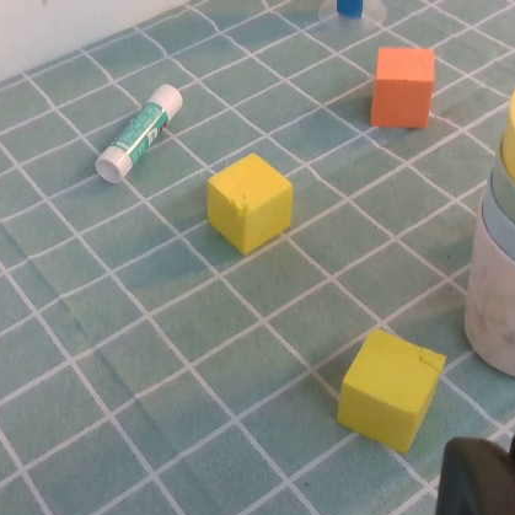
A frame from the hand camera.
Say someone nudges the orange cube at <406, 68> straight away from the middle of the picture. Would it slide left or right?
right
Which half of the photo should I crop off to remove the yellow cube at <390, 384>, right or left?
right
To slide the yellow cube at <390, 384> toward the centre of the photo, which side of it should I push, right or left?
right
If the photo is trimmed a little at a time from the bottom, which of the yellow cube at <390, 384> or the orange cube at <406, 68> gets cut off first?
the yellow cube
